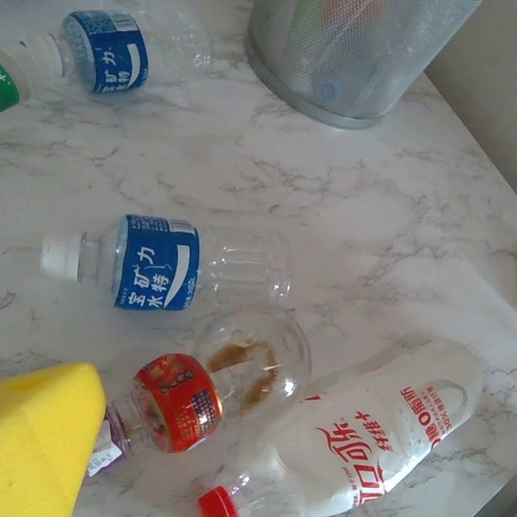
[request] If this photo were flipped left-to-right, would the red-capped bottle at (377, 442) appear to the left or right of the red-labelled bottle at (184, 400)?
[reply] left
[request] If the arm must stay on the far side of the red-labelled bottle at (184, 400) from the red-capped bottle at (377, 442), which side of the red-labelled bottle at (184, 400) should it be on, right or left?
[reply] left
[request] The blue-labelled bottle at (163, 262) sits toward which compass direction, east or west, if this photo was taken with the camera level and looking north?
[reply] west
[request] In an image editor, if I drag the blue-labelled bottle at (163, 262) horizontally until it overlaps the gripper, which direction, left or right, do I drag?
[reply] right
